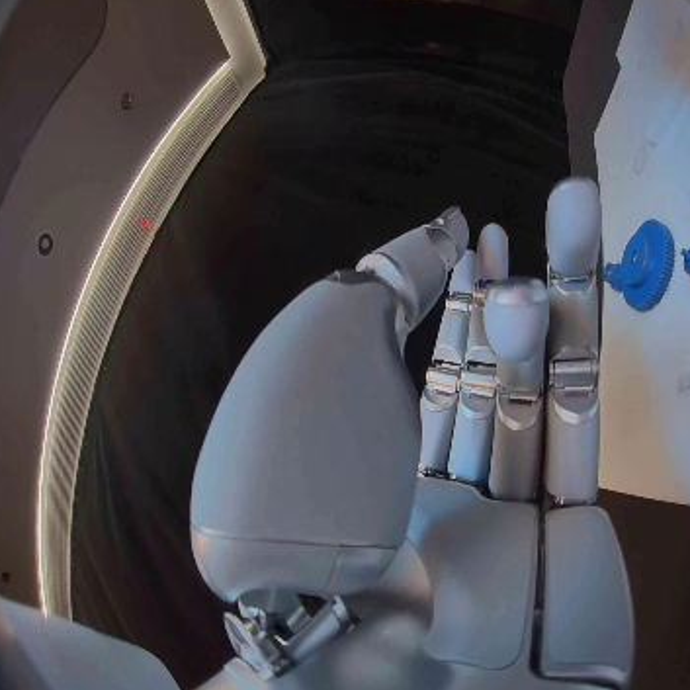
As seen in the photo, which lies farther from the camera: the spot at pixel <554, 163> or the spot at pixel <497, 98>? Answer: the spot at pixel <497, 98>
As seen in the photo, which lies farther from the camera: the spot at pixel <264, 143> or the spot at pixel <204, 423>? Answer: the spot at pixel <264, 143>
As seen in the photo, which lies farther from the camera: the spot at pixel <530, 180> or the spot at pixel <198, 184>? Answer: the spot at pixel <198, 184>
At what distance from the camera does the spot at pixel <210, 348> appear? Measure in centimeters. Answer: 95.7 centimetres
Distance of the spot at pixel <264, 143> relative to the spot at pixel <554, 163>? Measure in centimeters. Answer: 117.7 centimetres
